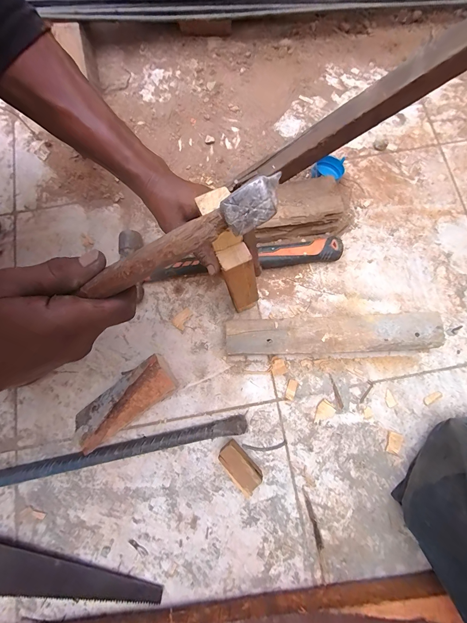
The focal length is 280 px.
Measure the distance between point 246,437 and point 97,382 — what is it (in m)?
0.25

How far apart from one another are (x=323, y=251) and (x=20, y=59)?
41.8cm

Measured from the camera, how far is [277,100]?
1.784 feet

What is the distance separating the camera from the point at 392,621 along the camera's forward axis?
13.24 inches

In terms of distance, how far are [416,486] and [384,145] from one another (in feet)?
1.82

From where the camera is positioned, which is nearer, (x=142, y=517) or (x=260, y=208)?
(x=260, y=208)

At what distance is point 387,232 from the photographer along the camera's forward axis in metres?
0.49

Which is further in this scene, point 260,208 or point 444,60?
point 444,60

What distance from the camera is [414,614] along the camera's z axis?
33.2 centimetres

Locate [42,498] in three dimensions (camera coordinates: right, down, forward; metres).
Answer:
(-0.275, 0.270, 0.399)

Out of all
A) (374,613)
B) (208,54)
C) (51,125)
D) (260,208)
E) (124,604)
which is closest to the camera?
(260,208)

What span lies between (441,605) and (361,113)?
60.8cm

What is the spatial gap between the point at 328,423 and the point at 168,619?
0.32 metres

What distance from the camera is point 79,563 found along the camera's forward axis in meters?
0.38

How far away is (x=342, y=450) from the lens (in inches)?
16.23

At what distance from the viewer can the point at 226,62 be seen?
1.847 feet

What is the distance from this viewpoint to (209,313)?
460 mm

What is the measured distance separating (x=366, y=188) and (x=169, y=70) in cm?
46.0

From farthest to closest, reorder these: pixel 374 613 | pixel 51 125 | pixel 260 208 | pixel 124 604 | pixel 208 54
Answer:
pixel 208 54 > pixel 124 604 > pixel 374 613 > pixel 51 125 > pixel 260 208

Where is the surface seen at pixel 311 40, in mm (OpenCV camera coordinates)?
(162, -559, 572)

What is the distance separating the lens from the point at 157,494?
40.1cm

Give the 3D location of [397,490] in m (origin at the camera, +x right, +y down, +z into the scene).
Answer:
(0.232, 0.254, 0.393)

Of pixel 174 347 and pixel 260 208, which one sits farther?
pixel 174 347
